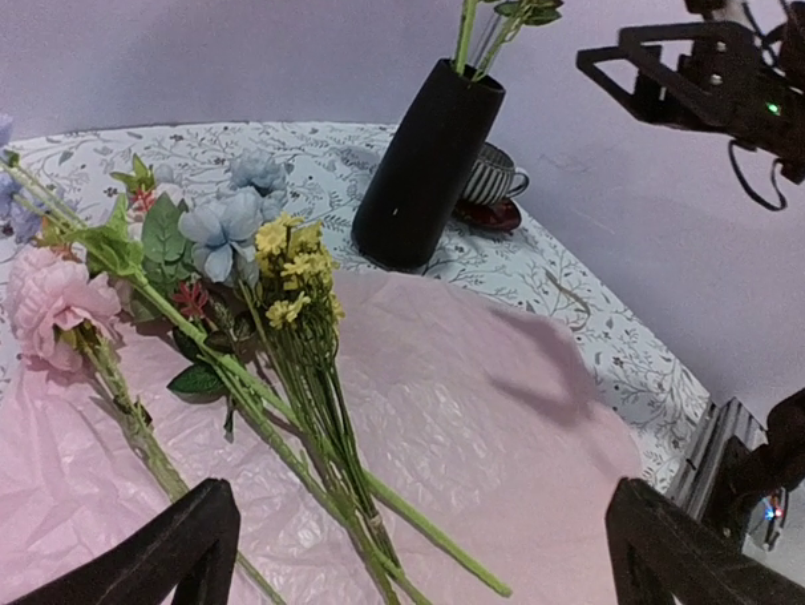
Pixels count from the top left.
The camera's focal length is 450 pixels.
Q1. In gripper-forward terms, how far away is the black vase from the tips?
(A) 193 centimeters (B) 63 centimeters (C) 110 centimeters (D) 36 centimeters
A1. D

